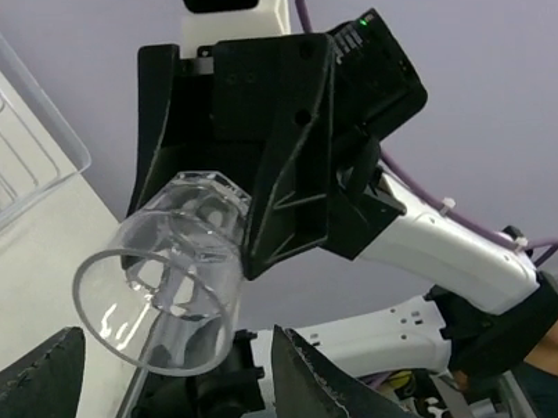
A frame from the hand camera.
> How much space is there between your fingertips and the cup at (158,294) (mm)? Answer in JSON.
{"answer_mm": 82}
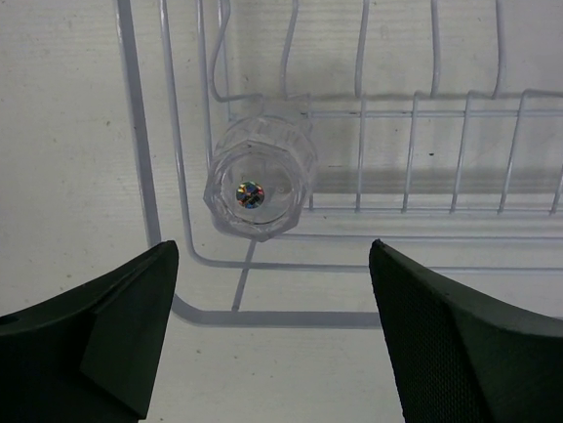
> How much space is there between your fingertips and the dish rack at (415,186) (mm)? Answer in JSON.
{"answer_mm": 150}
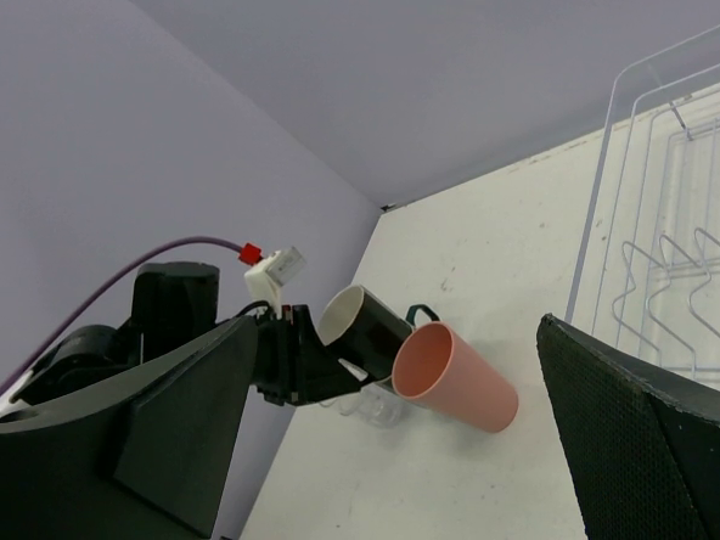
> How much space is there between your fingertips and the black cup at (361,332) (mm)? Answer in JSON.
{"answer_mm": 373}
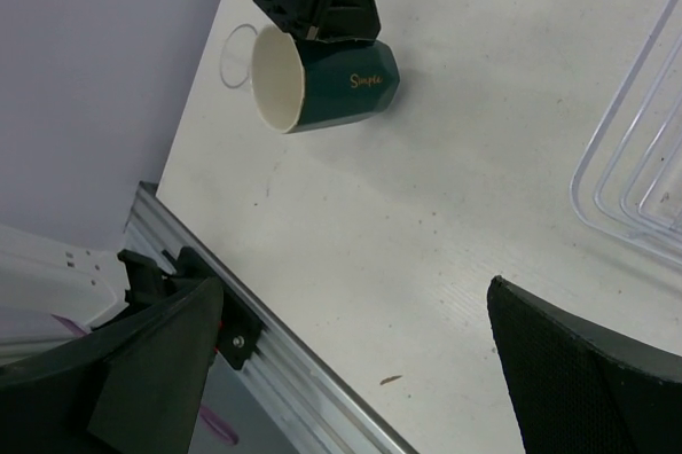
> How much space is there between your fingertips and the dish rack at (642,179) (mm)? Answer in JSON.
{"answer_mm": 249}
